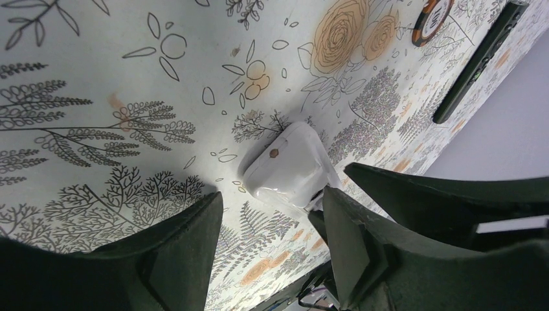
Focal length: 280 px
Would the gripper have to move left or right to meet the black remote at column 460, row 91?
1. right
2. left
1. right

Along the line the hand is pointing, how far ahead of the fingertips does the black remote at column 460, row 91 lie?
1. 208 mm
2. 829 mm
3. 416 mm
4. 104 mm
1. 208 mm

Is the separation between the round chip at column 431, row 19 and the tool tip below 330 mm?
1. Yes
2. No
1. Yes

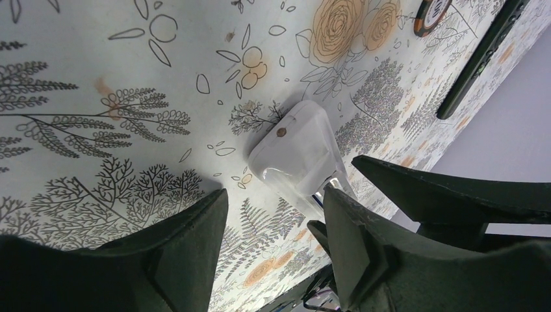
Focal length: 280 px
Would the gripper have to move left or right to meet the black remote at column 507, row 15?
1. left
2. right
2. right

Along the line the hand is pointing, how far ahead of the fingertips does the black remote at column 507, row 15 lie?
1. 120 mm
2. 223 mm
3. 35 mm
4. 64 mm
2. 223 mm

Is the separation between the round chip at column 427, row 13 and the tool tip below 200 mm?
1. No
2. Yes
2. Yes

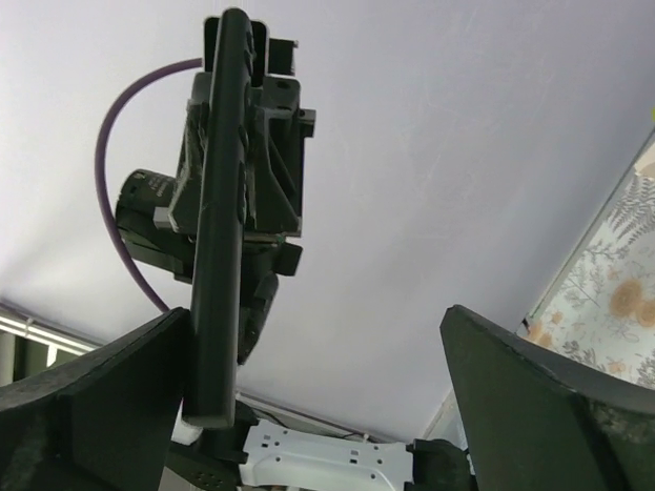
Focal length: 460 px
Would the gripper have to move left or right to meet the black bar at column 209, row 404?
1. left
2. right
1. left

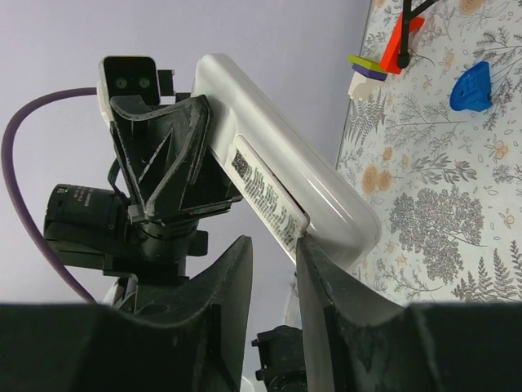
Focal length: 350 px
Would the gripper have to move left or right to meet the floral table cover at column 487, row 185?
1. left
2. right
2. right

